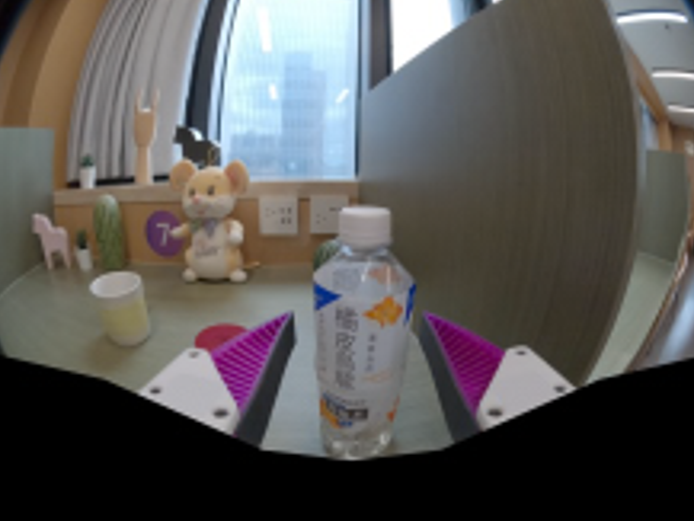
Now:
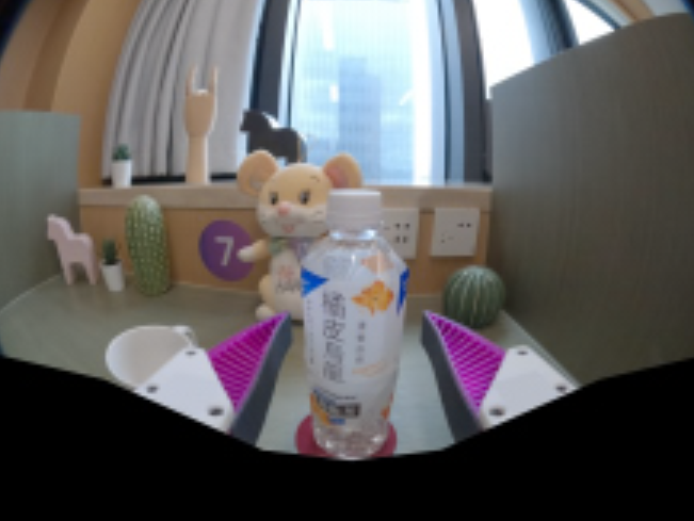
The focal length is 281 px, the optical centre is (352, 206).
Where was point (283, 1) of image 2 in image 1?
[217, 17]
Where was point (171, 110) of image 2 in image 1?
[122, 121]
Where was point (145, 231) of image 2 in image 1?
[108, 223]
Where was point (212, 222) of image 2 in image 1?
[154, 212]
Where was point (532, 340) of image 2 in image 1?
hidden
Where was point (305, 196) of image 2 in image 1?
[211, 190]
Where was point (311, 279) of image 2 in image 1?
moved
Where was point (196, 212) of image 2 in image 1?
[143, 205]
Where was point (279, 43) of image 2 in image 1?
[212, 57]
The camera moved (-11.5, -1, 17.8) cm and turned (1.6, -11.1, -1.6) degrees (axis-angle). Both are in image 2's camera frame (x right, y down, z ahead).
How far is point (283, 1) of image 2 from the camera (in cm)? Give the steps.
In image 1: (217, 17)
Lens distortion: too large to triangulate
Depth ≈ 90.0 cm
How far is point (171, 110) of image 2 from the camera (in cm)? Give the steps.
In image 1: (122, 121)
Lens distortion: too large to triangulate
Depth ≈ 71.1 cm
